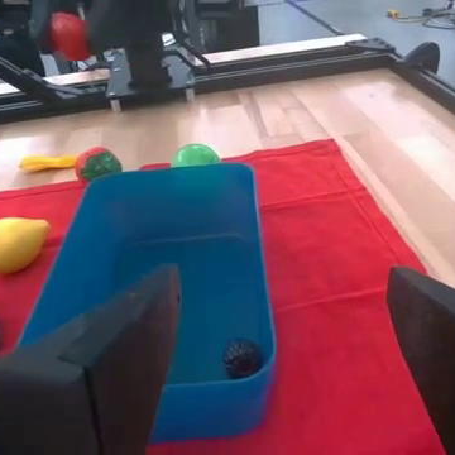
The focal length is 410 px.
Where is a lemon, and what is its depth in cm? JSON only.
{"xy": [9, 242], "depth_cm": 32.2}
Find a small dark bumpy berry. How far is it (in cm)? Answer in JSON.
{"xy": [242, 354], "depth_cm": 24.5}
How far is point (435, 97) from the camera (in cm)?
53.8
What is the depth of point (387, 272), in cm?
30.8
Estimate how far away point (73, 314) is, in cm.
25.7
